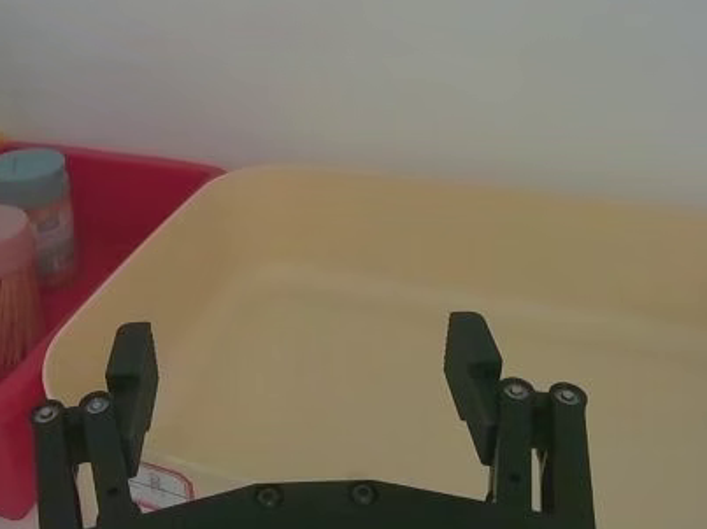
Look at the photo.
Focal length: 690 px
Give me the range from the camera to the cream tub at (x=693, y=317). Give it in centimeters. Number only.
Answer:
42.1
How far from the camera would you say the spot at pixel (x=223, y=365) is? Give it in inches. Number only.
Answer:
15.3
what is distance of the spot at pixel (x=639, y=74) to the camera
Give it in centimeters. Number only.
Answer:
38.8
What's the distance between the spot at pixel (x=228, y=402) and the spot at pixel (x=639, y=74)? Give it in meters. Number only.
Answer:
0.284
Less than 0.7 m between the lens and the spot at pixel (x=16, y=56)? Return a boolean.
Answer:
true
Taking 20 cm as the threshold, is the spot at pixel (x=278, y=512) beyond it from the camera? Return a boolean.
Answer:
false
